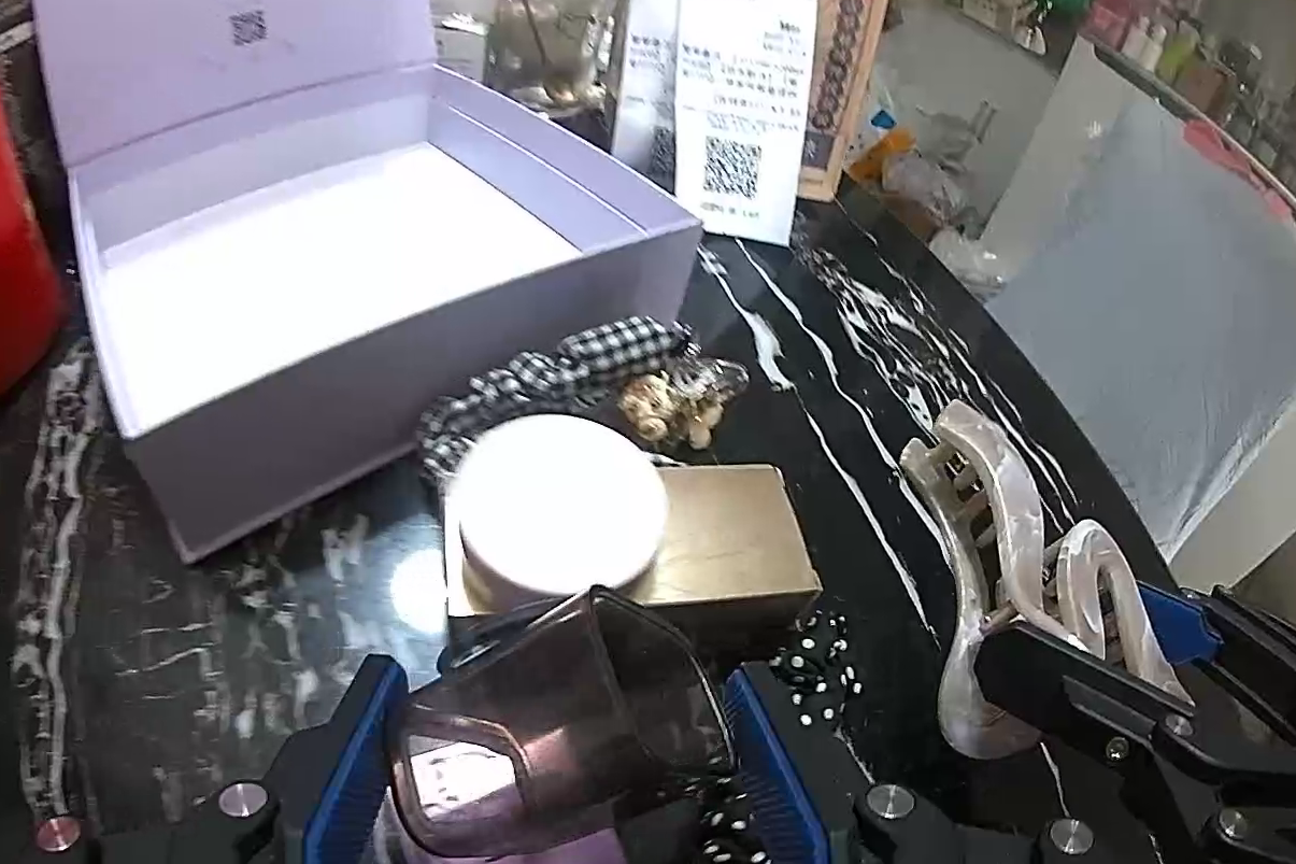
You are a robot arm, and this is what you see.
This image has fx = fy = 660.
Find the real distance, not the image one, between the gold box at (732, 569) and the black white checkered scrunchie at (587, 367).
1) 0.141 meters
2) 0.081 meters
2
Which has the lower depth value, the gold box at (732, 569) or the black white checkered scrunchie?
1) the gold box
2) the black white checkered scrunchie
1
